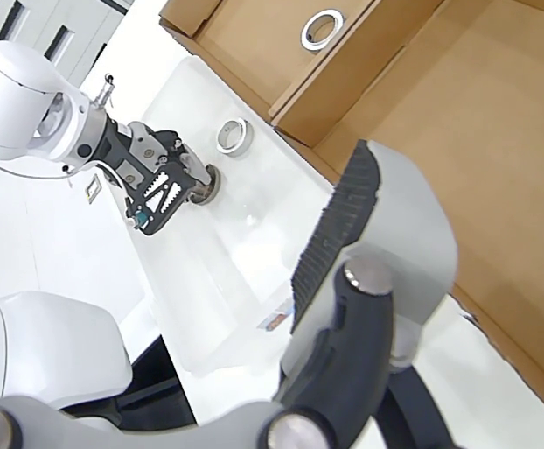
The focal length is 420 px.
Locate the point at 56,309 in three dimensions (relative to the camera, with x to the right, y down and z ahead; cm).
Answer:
(-31.0, 13.0, 57.0)

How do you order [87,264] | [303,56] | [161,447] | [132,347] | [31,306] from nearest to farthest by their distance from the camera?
[161,447], [303,56], [31,306], [132,347], [87,264]

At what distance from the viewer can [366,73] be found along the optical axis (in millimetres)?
428

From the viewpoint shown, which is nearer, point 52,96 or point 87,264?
point 52,96

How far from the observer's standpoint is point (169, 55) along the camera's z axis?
25.94 inches

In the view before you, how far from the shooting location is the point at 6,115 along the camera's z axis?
328 millimetres

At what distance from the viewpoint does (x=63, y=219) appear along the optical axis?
212.6cm

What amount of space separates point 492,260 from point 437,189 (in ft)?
0.218

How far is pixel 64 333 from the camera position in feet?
1.807

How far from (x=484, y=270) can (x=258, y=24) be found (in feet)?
1.281

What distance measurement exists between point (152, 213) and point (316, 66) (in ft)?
0.679

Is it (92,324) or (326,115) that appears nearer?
(326,115)

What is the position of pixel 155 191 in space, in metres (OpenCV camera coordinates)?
(-0.110, -0.028, 0.381)

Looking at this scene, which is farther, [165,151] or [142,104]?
[142,104]

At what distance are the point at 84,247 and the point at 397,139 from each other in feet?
6.030

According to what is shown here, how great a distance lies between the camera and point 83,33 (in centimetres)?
96.6

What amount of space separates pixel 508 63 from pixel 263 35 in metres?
0.282

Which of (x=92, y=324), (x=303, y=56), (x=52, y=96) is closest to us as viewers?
(x=52, y=96)

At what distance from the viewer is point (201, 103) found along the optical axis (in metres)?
0.579

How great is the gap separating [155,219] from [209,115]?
0.754 ft

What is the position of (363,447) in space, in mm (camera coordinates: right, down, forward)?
(67, 174, 382)

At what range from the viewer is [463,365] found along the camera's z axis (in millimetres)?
356

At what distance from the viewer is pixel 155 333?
999 millimetres
